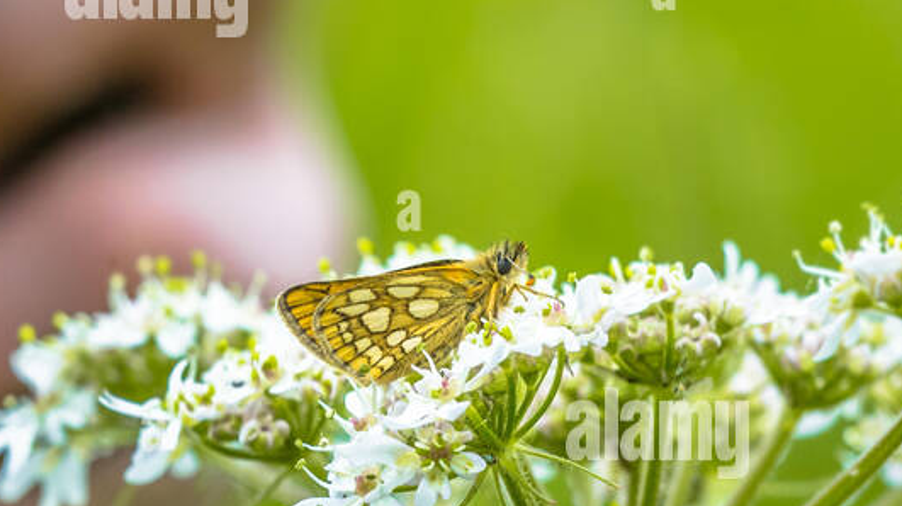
1. Checking: how far is point (692, 292) from my camera right now in cm?
That's 25.2 centimeters.
2. Can you tell how far point (690, 299) is from the camera in cm?
About 25.2 centimeters from the camera.
3. What is the depth value of the flower umbel at pixel (578, 354) in cm?
It's roughly 24.5 centimeters from the lens.
4. What's the depth to the butterfly at pixel (401, 309) in cm?
I'd estimate 25.2 centimeters.
5. How far back from the lens is point (427, 299) in cm?
That's 25.2 centimeters.
6. Please report the distance between the lens and point (812, 333). (Unit: cm)
It's roughly 25.9 centimeters from the lens.
